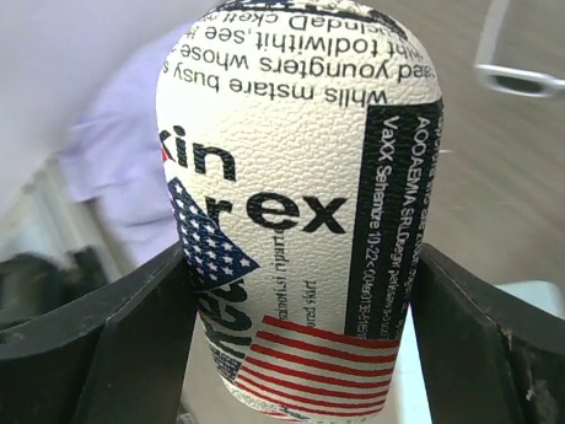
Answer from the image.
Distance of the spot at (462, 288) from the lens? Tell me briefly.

Roughly 102 millimetres.

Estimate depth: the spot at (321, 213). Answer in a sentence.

It's 102 millimetres away.

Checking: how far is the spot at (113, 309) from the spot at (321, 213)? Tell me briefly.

About 45 millimetres, straight-line.

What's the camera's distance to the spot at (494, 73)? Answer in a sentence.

I'd estimate 409 millimetres.

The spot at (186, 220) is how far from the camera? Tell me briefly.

114 millimetres from the camera.

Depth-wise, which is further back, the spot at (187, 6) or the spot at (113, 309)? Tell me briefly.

Probably the spot at (187, 6).

